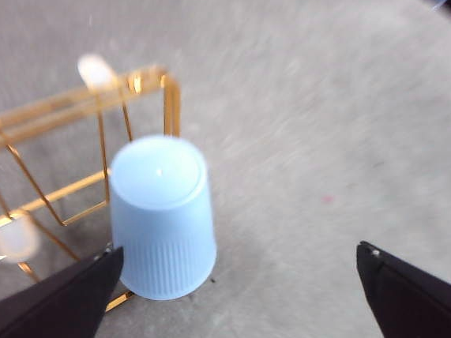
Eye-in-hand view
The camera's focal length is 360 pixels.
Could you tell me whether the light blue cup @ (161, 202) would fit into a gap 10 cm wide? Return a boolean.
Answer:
True
